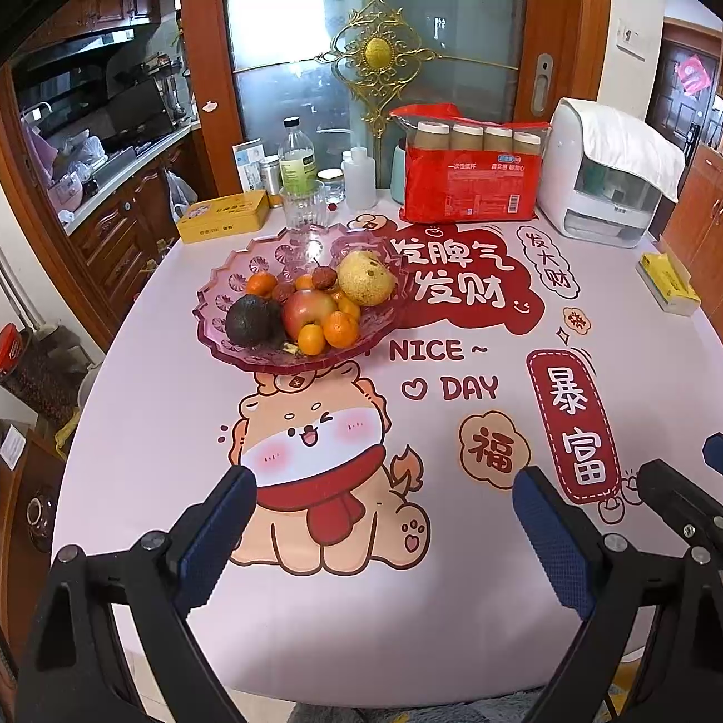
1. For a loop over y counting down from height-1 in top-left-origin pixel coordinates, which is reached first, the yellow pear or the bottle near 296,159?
the yellow pear
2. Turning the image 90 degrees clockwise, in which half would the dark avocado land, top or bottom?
top
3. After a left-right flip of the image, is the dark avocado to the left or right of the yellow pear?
right
